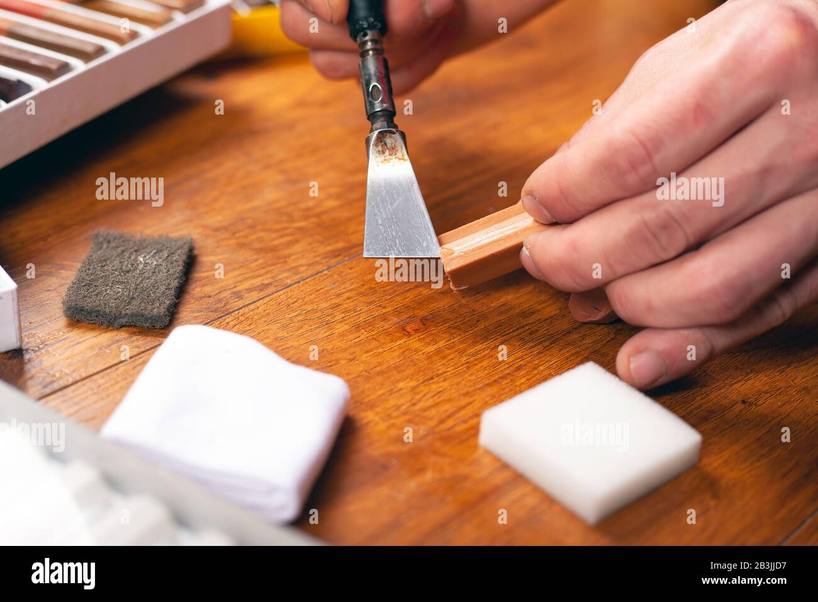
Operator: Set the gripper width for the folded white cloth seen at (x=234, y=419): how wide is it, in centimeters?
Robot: It measures about 6.0 cm.
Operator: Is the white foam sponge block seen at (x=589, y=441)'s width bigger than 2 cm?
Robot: yes
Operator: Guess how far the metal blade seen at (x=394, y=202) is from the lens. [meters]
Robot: Approximately 0.400 m.
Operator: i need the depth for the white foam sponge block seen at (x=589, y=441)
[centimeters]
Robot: 34.1 cm from the camera.
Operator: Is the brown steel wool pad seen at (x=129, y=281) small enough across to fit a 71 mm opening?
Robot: yes
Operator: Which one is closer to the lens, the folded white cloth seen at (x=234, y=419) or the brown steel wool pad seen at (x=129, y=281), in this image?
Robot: Should be the folded white cloth.
